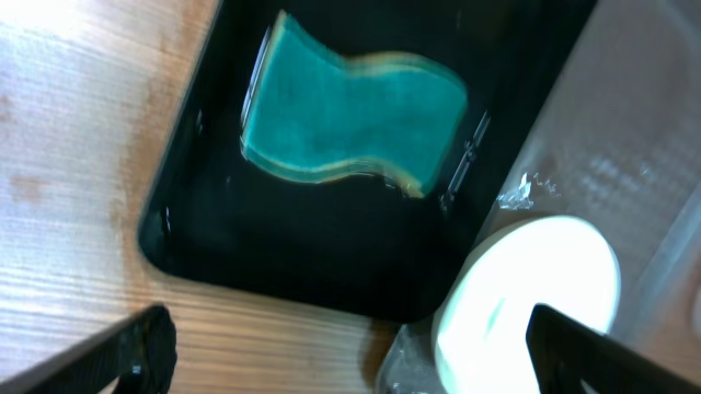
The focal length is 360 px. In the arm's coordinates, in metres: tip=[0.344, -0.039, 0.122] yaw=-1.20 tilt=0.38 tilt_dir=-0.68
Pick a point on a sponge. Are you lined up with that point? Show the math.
Sponge: pixel (354, 115)
Spot straight below the gripper: (277, 196)
Error right in the picture ≈ 0.039 m
Error up in the picture ≈ 0.049 m
Picture right, in the arm's axes = (cos(yaw), sin(yaw)) = (cos(-1.20), sin(-1.20)) = (0.362, -0.932)
Picture up, in the arm's axes = (-sin(yaw), cos(yaw)) = (0.932, 0.362)
Move = error right × picture right + error up × picture up = 0.039 × (0.362, -0.932) + 0.049 × (0.932, 0.362) = (0.060, -0.019) m
Target = tip + move = (0.344, -0.039) + (0.060, -0.019) = (0.404, -0.058) m
Length of the move = √(0.060² + (-0.019)²) = 0.063 m
Lined up (within 0.02 m)? 0.063 ≥ 0.02, so no
